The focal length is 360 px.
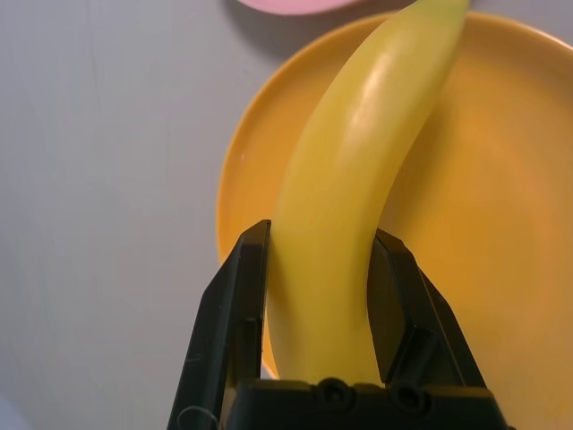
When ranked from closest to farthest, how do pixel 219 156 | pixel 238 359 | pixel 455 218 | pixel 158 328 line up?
pixel 238 359 → pixel 455 218 → pixel 219 156 → pixel 158 328

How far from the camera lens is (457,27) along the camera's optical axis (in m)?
0.102

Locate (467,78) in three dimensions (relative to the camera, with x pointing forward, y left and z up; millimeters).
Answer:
(130, -67, 51)

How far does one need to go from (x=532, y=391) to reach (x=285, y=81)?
16.4 centimetres

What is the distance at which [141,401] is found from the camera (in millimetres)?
315

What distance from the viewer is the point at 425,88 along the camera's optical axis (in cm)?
10.0

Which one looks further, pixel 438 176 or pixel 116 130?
pixel 116 130

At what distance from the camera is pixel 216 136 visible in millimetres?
219

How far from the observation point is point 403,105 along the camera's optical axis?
0.324 feet

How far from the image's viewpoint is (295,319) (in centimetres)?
10.0

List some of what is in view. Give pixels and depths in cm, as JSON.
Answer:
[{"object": "banana", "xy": [350, 178], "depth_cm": 9.7}]

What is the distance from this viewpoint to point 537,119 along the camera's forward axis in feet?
0.400

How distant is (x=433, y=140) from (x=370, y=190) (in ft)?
0.201

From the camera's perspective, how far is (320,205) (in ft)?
0.322

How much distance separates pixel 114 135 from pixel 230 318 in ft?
0.906

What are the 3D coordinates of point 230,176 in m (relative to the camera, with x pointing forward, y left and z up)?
(0.206, 0.033, 0.024)

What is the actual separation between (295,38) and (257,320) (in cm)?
15.1

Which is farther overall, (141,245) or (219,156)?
(141,245)
